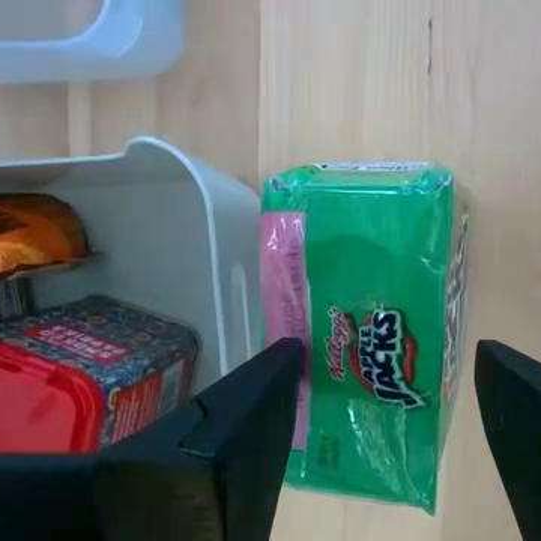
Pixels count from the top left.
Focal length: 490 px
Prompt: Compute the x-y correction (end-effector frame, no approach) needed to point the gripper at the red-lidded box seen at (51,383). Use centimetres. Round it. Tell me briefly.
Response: 10 cm left and 3 cm down in the gripper's frame.

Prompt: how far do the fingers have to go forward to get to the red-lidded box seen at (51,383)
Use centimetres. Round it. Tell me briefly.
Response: It's 4 cm.

